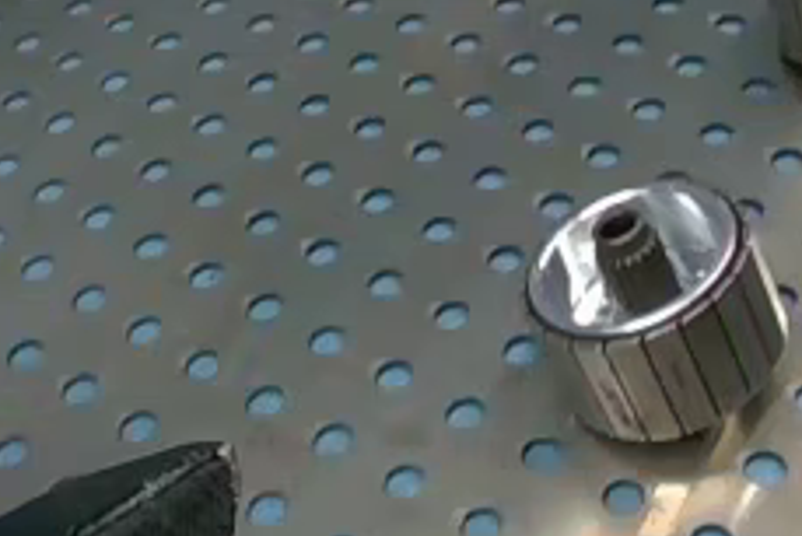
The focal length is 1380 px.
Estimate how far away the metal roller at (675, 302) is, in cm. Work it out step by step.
Actual size ≈ 3.5 cm
Edges: (554, 363), (760, 260)
Size in the image = √((760 - 554)² + (363 - 260)²) = 230 px
Depth = focal length × actual size / size in the image = 1380 × 3.5 / 230 = 21.0 cm
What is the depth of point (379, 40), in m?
0.302
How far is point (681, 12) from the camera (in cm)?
29.6
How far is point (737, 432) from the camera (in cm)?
21.7
